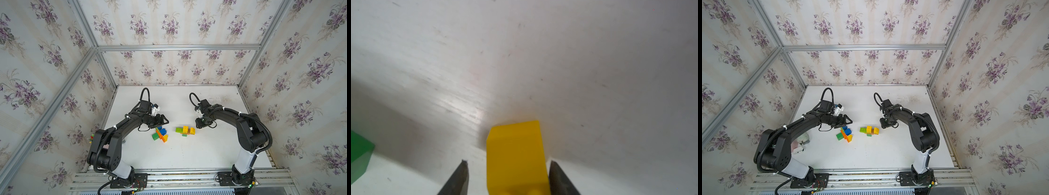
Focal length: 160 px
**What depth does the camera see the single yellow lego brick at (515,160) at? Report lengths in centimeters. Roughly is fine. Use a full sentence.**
From the viewpoint of this photo, the single yellow lego brick at (515,160) is 8 cm away.

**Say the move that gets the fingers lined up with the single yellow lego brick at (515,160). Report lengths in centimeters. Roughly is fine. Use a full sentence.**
Aiming the tool tip at the single yellow lego brick at (515,160) without moving forward requires 0 cm to the right and 2 cm up.

